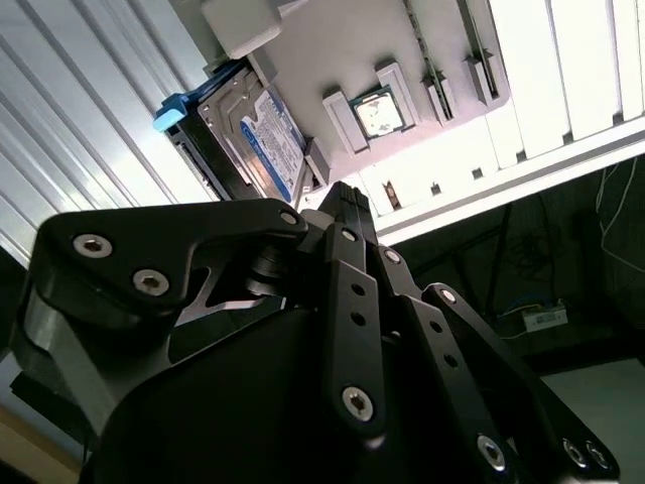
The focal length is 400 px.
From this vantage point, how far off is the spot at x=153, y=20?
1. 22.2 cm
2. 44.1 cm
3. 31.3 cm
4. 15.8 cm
3. 31.3 cm

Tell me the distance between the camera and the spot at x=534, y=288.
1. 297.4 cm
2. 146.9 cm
2. 146.9 cm

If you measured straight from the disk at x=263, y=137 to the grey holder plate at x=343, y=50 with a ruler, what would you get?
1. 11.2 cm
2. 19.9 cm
1. 11.2 cm

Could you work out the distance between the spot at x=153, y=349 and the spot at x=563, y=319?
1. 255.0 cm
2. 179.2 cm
2. 179.2 cm

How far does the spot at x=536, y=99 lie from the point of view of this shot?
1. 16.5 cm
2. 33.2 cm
2. 33.2 cm

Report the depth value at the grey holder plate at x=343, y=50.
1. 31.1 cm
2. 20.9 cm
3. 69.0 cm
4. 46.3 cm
1. 31.1 cm

